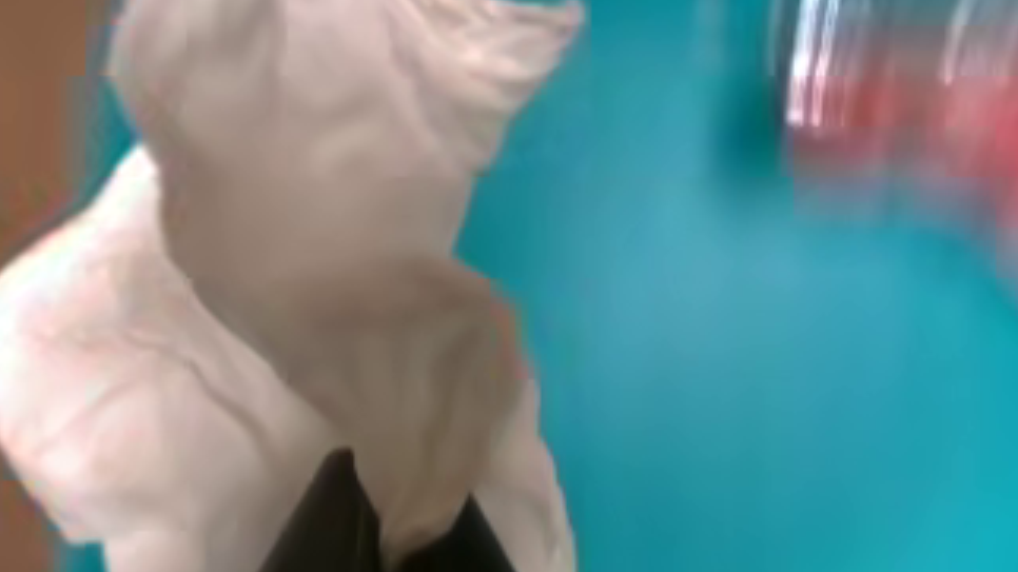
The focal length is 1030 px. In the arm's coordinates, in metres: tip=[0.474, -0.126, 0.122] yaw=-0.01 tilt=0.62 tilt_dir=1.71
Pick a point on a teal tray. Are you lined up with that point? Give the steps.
Teal tray: pixel (905, 519)
Going straight down, the gripper lands at: (447, 393)
Error right in the picture ≈ 0.091 m
Error up in the picture ≈ -0.023 m
Picture right, in the arm's axes = (cos(yaw), sin(yaw)) = (cos(-0.01), sin(-0.01)) = (1.000, -0.010)
Picture up, in the arm's axes = (-sin(yaw), cos(yaw)) = (0.010, 1.000)
Move = error right × picture right + error up × picture up = 0.091 × (1.000, -0.010) + (-0.023) × (0.010, 1.000) = (0.091, -0.024) m
New position = tip + move = (0.474, -0.126) + (0.091, -0.024) = (0.565, -0.150) m
Distance to move = √(0.091² + (-0.024)²) = 0.094 m
Lined up (within 0.02 m)? 0.094 ≥ 0.02, so no
